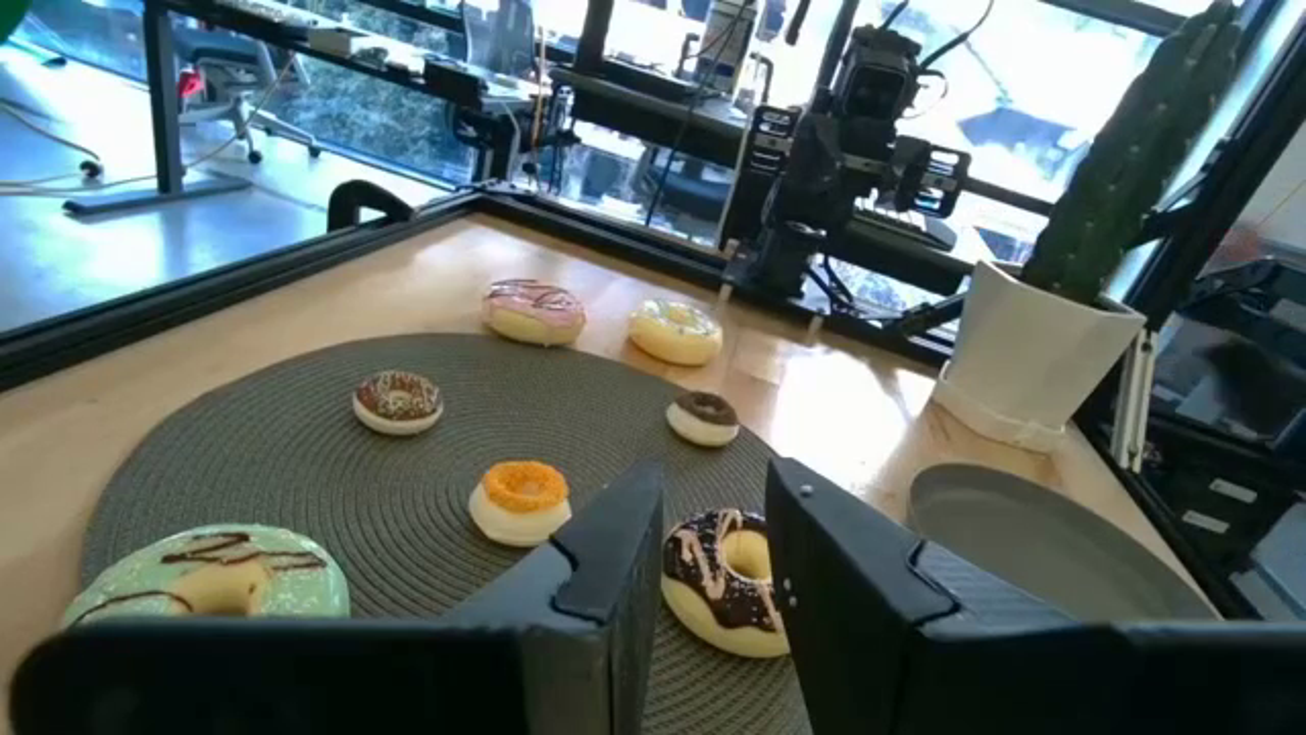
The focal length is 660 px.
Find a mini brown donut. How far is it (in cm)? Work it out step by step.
Position in the image: (700, 411)
Edges: (668, 419), (737, 419)
Apparent span = 737 - 668 = 69 px
True span ≈ 4.9 cm
Distance from the camera = focal length · true span / apparent span = 660 · 4.9 / 69 = 46.9 cm
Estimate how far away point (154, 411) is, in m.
0.347
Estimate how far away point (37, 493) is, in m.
0.283
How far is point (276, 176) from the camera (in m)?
3.642
